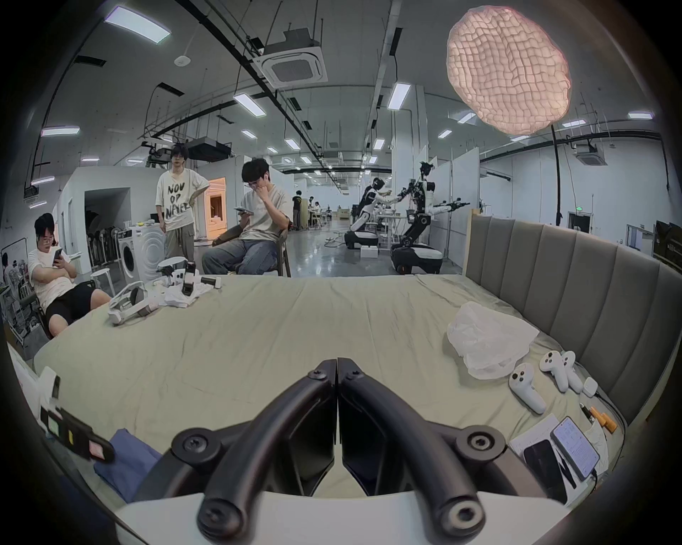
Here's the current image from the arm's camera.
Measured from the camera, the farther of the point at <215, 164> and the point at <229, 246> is the point at <215, 164>.
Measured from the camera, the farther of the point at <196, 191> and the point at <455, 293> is the point at <196, 191>.
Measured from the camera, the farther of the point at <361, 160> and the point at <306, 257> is the point at <361, 160>.
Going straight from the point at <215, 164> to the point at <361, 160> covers 5.54m.
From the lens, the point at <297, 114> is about 5.69m away.
